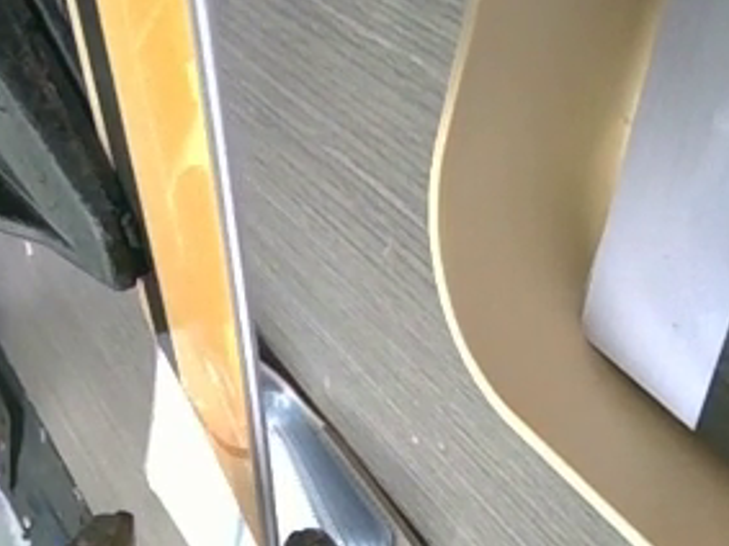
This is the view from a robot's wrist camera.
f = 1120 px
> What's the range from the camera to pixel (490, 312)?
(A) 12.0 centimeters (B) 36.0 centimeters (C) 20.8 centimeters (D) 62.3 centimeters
C
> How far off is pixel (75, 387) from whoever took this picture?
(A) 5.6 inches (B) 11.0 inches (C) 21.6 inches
C
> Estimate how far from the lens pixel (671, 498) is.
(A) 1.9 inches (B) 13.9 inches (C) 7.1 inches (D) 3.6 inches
C
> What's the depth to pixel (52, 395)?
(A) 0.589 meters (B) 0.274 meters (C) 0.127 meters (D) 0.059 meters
A
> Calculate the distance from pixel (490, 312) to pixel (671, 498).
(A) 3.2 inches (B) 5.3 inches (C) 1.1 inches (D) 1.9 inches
D
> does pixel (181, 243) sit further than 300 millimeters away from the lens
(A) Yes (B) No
B
